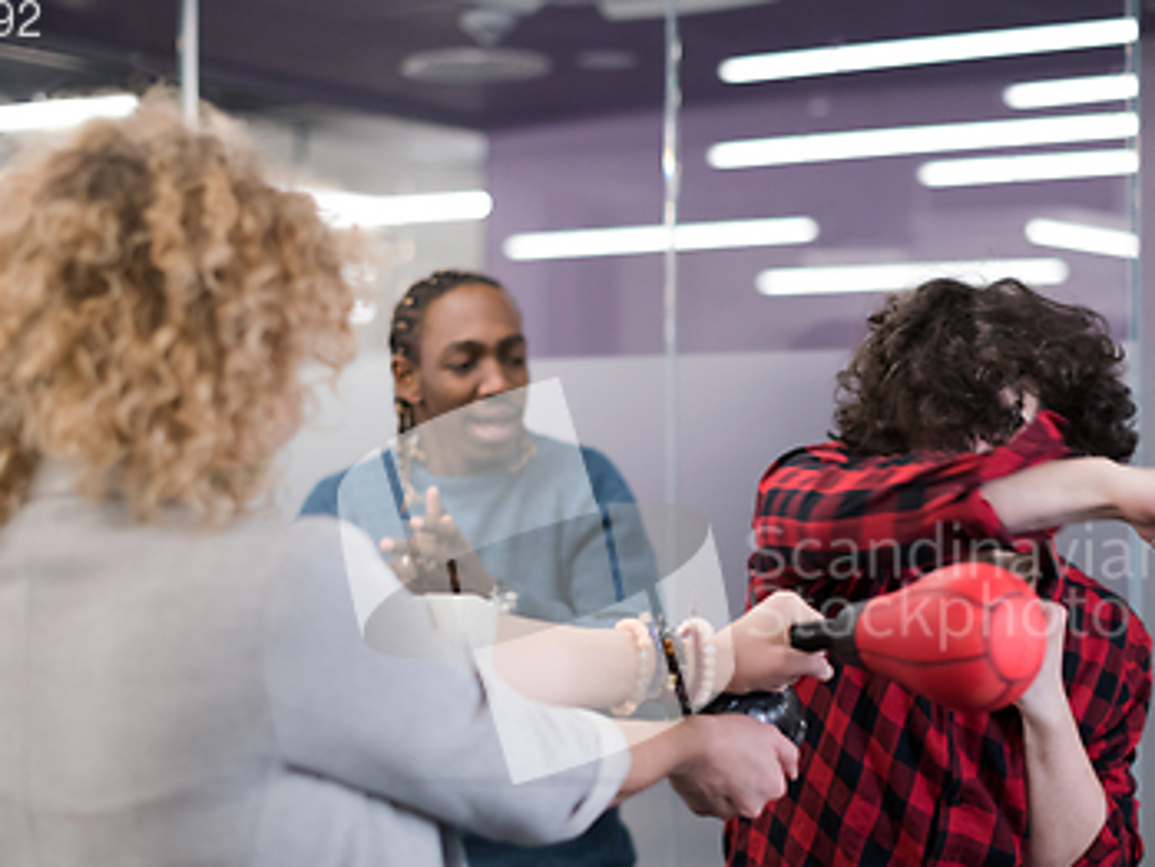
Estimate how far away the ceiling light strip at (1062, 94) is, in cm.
242.2
